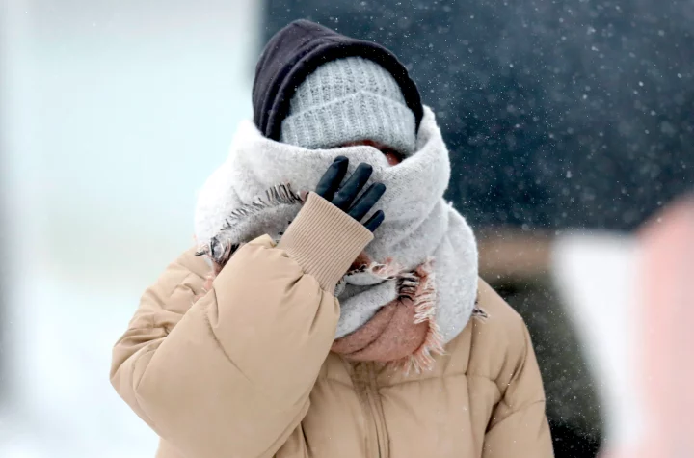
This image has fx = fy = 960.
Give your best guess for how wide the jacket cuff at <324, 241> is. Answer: To grasp the jacket cuff at <324, 241>, the gripper must open about 0.11 metres.
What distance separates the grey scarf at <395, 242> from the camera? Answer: Measured from the camera, the grey scarf at <395, 242> is 1.47 metres away.
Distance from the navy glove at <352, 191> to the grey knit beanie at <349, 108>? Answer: The straight-line distance between the grey knit beanie at <349, 108> and the navy glove at <352, 191> is 0.15 metres.
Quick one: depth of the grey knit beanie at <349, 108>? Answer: The distance between the lens and the grey knit beanie at <349, 108> is 1.43 metres.
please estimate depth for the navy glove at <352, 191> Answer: The estimated depth of the navy glove at <352, 191> from the camera is 1.35 metres.
